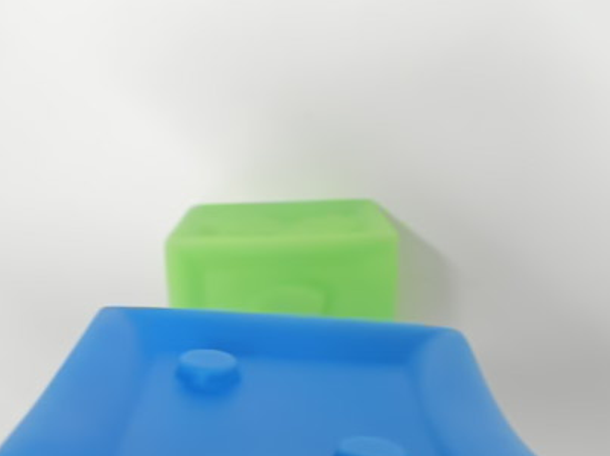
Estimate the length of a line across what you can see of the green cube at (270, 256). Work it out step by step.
Physical span ≈ 5.3 cm
Opposite edges: (166, 254), (396, 259)
Apparent span = √((396 − 166)² + (259 − 254)²) = 230 px
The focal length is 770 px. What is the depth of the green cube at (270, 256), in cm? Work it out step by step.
Depth = focal length × physical span ÷ apparent span = 770 × 5.3 ÷ 230 = 17.7 cm
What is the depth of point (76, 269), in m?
0.231
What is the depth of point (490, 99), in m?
0.217
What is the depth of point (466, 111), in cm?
21.8
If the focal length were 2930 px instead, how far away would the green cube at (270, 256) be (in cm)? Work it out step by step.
Depth = focal length × physical span ÷ apparent span = 2930 × 5.3 ÷ 230 = 67.5 cm
